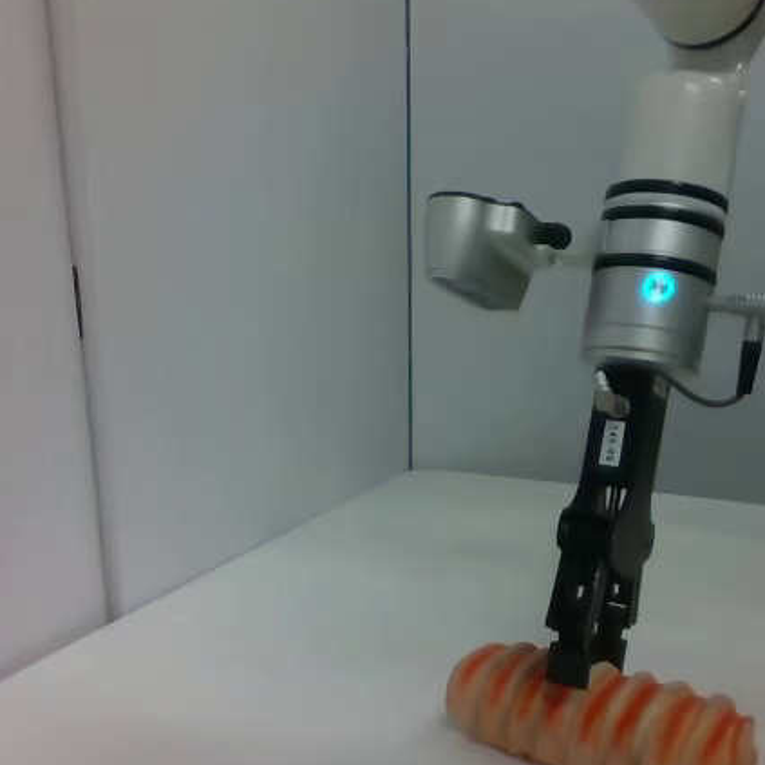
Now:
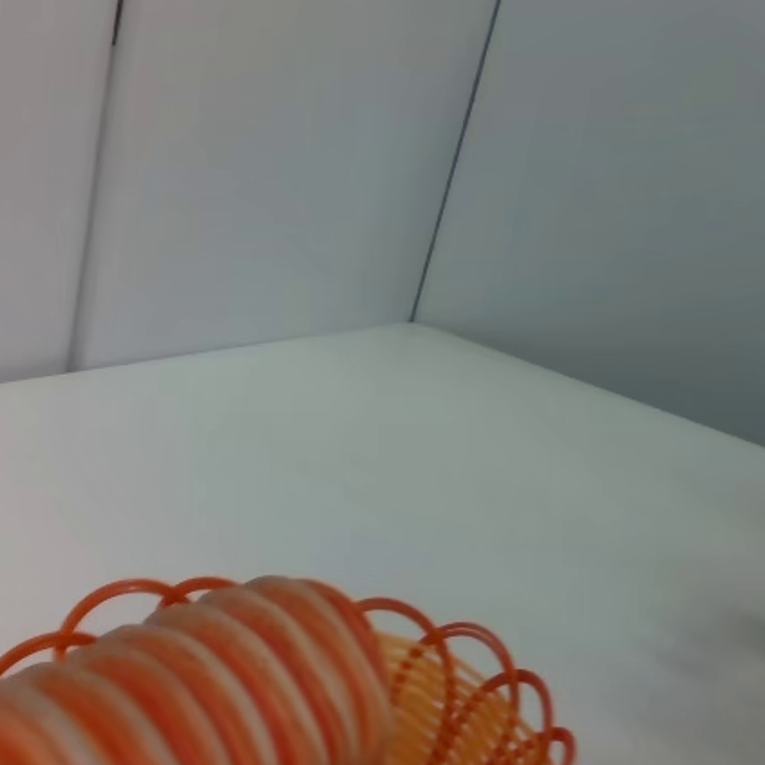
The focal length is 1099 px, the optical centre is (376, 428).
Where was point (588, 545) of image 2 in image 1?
hidden
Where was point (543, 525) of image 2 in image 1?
hidden
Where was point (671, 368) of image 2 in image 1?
[665, 451]
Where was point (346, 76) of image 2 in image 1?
[295, 295]
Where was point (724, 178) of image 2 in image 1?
hidden
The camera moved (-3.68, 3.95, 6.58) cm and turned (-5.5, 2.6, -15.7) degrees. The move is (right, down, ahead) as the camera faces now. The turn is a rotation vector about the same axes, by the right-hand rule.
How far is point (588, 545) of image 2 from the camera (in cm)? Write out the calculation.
In image 1: hidden, so can't triangulate
Estimated depth ≈ 52.7 cm
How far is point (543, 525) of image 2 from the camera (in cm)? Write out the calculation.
In image 1: hidden, so can't triangulate
Estimated depth ≈ 53.9 cm
